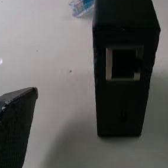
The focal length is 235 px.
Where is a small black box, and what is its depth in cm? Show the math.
Location: (123, 11)
Opposite edges: (93, 51), (156, 51)
Apparent span = 156 − 93 = 63 px
Physical span ≈ 2.0 cm
Depth = focal length × physical span ÷ apparent span = 235 × 2.0 ÷ 63 = 7.5 cm
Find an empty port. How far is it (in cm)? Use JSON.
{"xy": [123, 63], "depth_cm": 7.8}
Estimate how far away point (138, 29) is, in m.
0.071
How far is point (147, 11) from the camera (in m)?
0.075
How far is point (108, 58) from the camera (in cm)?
7.7
